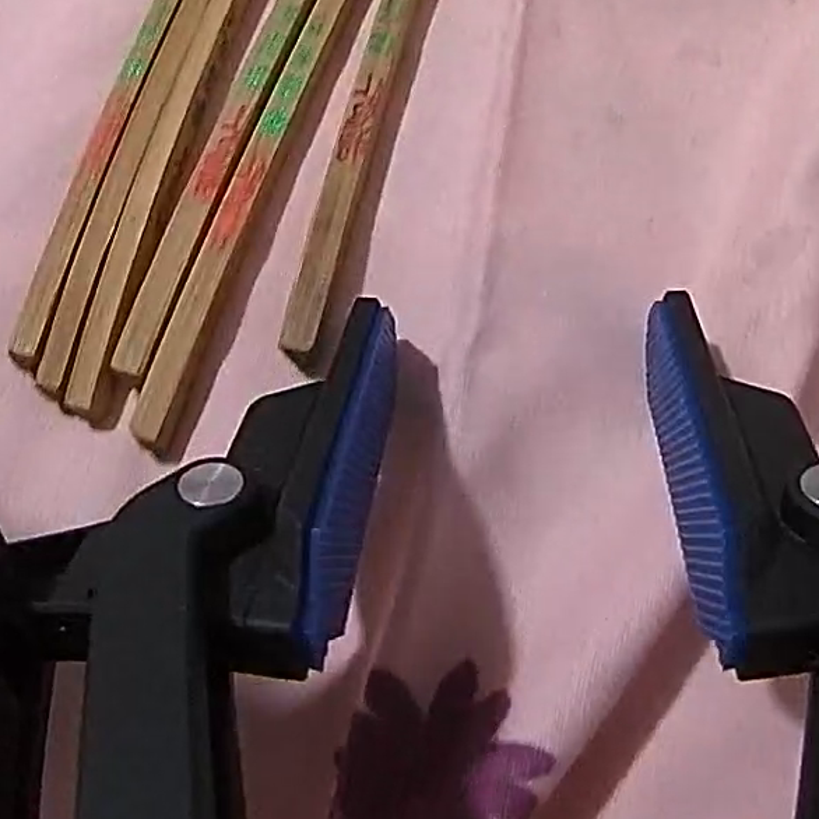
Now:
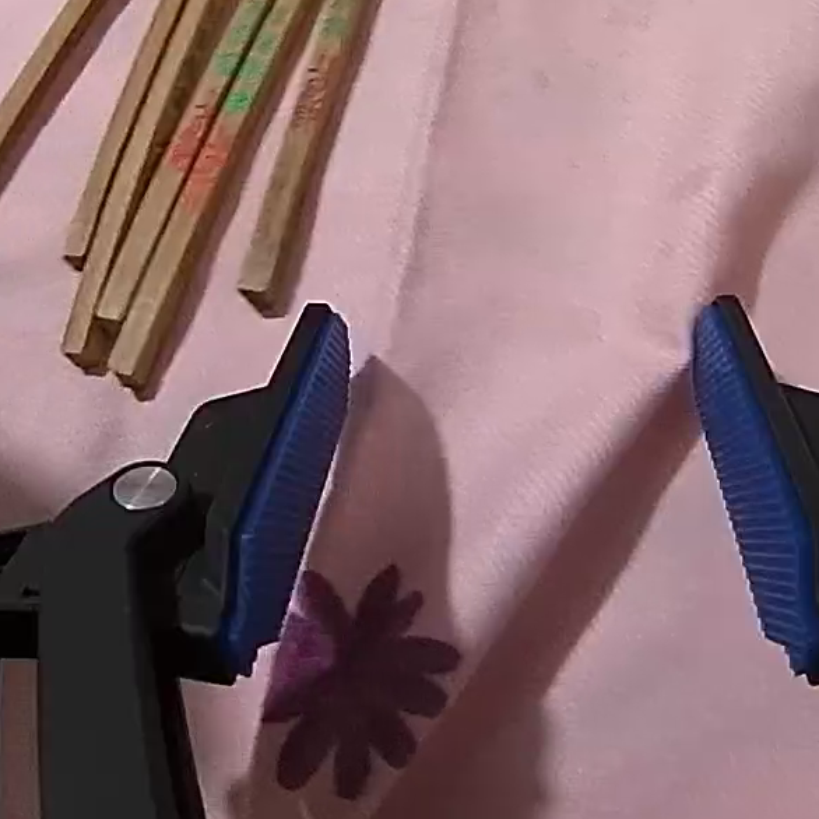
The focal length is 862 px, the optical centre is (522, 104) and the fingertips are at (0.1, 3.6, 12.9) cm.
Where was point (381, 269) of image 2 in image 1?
[442, 336]
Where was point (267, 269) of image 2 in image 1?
[312, 324]
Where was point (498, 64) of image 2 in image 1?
[564, 99]
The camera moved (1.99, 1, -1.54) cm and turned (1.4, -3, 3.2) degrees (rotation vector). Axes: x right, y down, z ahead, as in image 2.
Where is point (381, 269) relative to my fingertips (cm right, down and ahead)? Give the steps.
Same point in image 1: (442, 336)
Lens distortion: small
Corrected for the turn = (442, 336) rotated by (-1.4, 3, -3.2) degrees = (501, 361)
Parallax in x = 501 - 381 = 120 px
Pixels from centre = 501 - 522 = -21 px
Depth = (focal length · move right - pixels from centre · move ahead) / parallax = (862 · 1.99 - (-21) · (-1.54)) / 120 = (1715.38 - 32.34) / 120 = 1683.04 / 120 = 14.0 cm
Right of the camera = (x - centre x) · depth / focal length = (381 - 522) · 14.0 / 862 = -2.3 cm
Down from the camera = (y - centre y) · depth / focal length = (269 - 104) · 14.0 / 862 = 2.7 cm
From the fingertips = (right, down, depth) - fingertips = (-2.3, 2.7, 14.0) - (0.1, 3.6, 12.9) = (-2.4, -0.9, 1.1) cm
Between the fingers? maybe
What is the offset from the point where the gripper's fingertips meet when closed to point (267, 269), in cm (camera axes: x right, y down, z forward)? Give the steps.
Same point in image 1: (312, 324)
Lens distortion: small
Corrected for the turn = (312, 324) rotated by (-1.4, 3, -3.2) degrees = (371, 354)
Parallax in x = 371 - 267 = 104 px
Pixels from centre = 371 - 522 = -151 px
Depth = (focal length · move right - pixels from centre · move ahead) / parallax = (862 · 1.99 - (-151) · (-1.54)) / 104 = (1715.38 - 232.54) / 104 = 1482.84 / 104 = 14.3 cm
Right of the camera ≈ -4.4 cm
Down from the camera ≈ 2.9 cm
From the fingertips = (right, down, depth) - fingertips = (-4.4, 2.9, 14.3) - (0.1, 3.6, 12.9) = (-4.5, -0.7, 1.4) cm
Between the fingers? no
